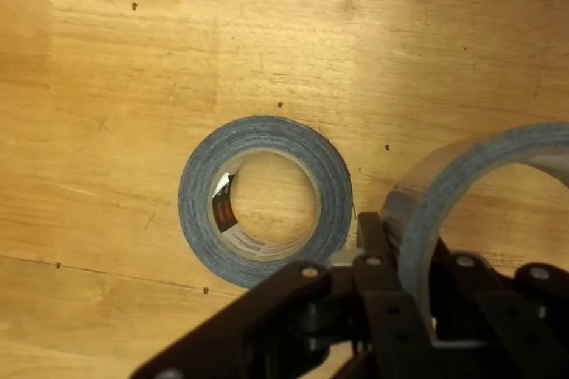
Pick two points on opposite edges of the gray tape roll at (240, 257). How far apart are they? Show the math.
Actual size ≈ 12.9 cm
Opposite edges: (180, 223), (348, 170)
Apparent size = sqrt((348 - 180)^2 + (223 - 170)^2) = 176 px
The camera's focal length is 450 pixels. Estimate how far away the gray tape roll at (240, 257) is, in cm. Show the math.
Distance from the camera = focal length * actual size / apparent size = 450 * 12.9 / 176 = 33.0 cm
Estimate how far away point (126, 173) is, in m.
0.38
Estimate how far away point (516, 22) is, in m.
0.34
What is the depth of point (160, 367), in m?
0.09
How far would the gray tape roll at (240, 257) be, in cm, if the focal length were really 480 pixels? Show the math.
Distance from the camera = focal length * actual size / apparent size = 480 * 12.9 / 176 = 35.2 cm
